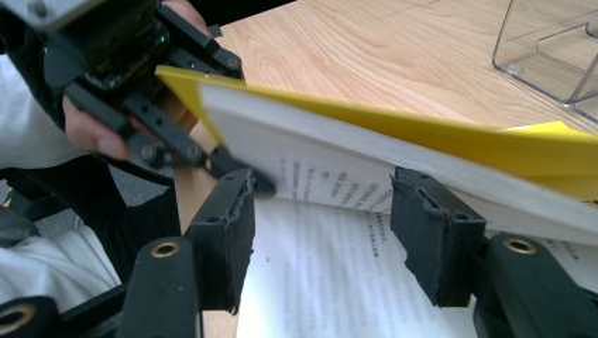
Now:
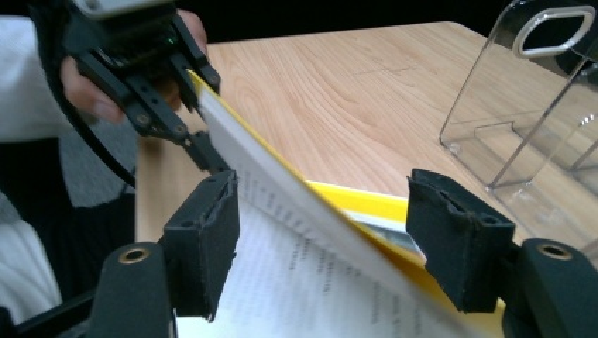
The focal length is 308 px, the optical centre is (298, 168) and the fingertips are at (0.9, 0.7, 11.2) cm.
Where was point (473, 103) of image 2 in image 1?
[527, 16]
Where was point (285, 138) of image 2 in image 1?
[314, 97]
